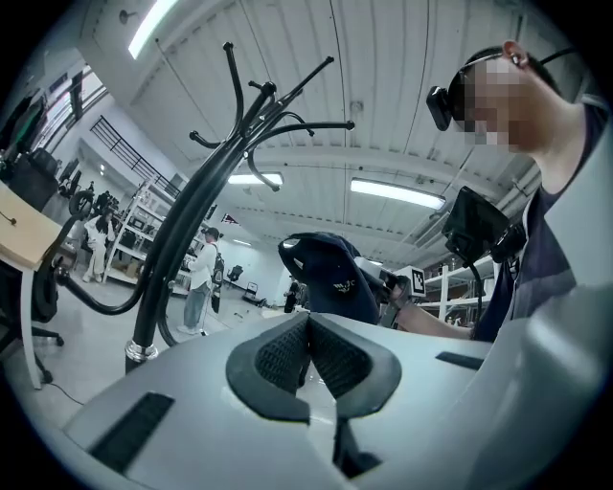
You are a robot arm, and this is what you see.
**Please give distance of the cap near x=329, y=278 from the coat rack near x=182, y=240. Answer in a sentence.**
The Euclidean distance from the cap near x=329, y=278 to the coat rack near x=182, y=240 measures 28 cm.

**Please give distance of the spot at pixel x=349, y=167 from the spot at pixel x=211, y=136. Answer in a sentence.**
The Euclidean distance from the spot at pixel x=349, y=167 to the spot at pixel x=211, y=136 measures 225 cm.

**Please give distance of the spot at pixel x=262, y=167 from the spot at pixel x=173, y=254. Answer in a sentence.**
The Euclidean distance from the spot at pixel x=262, y=167 to the spot at pixel x=173, y=254 measures 254 cm.

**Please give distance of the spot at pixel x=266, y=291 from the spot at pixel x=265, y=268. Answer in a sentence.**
The Euclidean distance from the spot at pixel x=266, y=291 to the spot at pixel x=265, y=268 measures 75 cm.

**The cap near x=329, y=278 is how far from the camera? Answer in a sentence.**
The estimated depth of the cap near x=329, y=278 from the camera is 31 cm.

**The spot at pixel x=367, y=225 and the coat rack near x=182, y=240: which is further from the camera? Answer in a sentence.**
Of the spot at pixel x=367, y=225 and the coat rack near x=182, y=240, the one farther from the camera is the spot at pixel x=367, y=225.

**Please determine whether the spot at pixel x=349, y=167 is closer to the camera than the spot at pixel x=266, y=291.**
yes

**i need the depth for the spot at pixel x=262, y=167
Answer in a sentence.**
The camera's distance to the spot at pixel x=262, y=167 comes out to 225 cm.

